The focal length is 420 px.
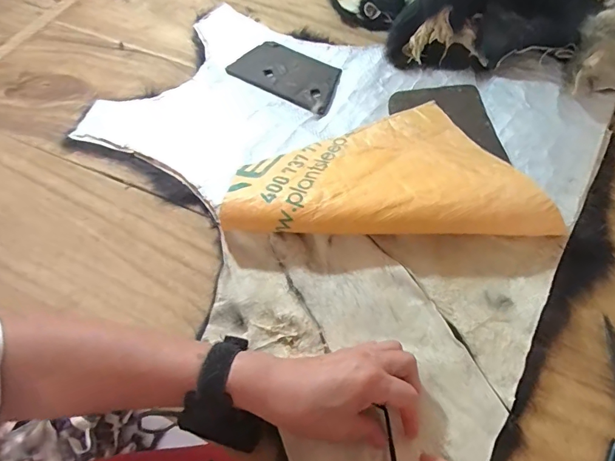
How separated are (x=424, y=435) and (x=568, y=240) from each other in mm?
258

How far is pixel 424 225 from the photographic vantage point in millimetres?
436

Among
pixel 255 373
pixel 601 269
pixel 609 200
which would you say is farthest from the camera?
pixel 609 200

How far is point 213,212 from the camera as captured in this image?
51.6 centimetres

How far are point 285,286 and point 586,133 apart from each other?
0.417 metres

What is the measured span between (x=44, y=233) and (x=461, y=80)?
58.3 centimetres

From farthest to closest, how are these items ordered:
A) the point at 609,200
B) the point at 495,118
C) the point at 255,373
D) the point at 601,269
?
1. the point at 495,118
2. the point at 609,200
3. the point at 601,269
4. the point at 255,373

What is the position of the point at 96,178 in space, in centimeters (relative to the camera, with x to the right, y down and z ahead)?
(-27.5, -6.9, 58.3)

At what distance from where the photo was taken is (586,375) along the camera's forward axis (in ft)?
1.252

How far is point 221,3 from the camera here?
74.8cm

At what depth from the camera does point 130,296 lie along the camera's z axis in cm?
48.7

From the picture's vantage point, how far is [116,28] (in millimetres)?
746

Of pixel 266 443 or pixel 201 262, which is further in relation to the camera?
pixel 201 262

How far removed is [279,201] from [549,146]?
34.2cm

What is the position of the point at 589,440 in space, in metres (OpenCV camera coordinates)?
(0.250, 0.187, 0.350)

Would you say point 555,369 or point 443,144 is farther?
point 443,144

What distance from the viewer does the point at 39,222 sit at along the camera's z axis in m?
0.548

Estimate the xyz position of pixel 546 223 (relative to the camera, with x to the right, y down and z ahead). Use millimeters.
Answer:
(249, -7, 416)

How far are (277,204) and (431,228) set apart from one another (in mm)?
169

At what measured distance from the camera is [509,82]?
0.565 metres

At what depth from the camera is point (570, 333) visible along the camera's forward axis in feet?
1.320

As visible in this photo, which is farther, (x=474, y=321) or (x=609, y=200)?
(x=609, y=200)

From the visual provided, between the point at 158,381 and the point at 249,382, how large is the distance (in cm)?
6.9
